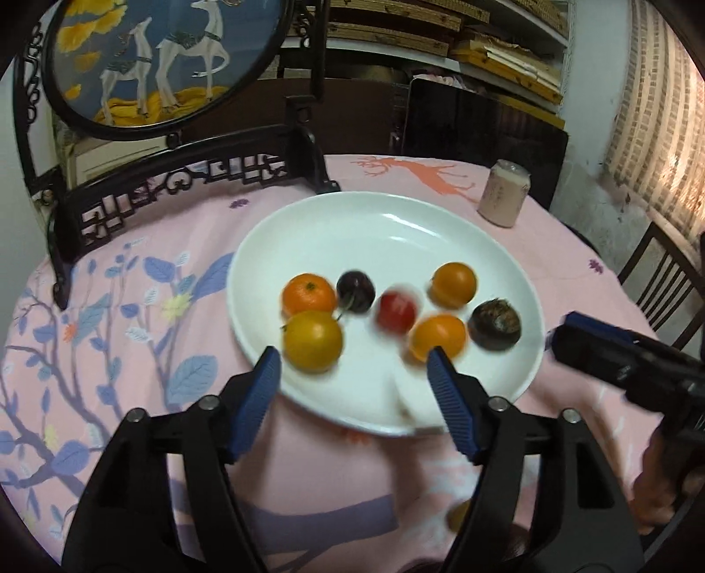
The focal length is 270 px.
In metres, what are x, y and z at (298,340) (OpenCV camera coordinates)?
(-0.030, 0.033, 0.144)

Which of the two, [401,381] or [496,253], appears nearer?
[401,381]

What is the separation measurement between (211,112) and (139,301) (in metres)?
0.224

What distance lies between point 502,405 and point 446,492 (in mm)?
97

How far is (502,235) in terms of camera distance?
1.114 ft

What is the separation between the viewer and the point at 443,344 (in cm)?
15.3

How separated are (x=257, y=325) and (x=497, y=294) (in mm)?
211

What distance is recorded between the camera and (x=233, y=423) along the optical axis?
0.067 metres

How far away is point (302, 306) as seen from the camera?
6.82 inches

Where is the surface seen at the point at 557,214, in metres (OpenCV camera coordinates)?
(1.240, -0.394, 1.262)

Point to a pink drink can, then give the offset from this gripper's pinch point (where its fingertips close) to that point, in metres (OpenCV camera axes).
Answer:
(505, 194), offset (0.216, -0.155, 0.195)

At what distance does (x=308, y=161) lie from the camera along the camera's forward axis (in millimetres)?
340

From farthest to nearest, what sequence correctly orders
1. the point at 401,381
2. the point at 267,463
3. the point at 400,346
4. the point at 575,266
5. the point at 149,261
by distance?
the point at 575,266 → the point at 149,261 → the point at 400,346 → the point at 401,381 → the point at 267,463

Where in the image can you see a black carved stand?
[154,57]

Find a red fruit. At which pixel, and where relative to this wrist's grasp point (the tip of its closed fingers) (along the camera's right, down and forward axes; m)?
(397,311), offset (0.029, -0.014, 0.043)

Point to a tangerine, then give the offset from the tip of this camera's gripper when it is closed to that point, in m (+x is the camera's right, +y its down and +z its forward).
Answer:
(309,293), offset (-0.028, -0.026, 0.045)

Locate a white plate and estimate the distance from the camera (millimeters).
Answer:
(388, 229), 289 millimeters

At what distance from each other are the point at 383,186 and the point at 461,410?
0.372m

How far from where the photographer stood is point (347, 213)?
11.24 inches

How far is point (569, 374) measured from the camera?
177mm

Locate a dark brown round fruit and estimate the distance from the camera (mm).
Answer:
(495, 324), 181 mm

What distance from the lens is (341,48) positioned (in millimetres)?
734

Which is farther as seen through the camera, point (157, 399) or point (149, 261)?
point (149, 261)
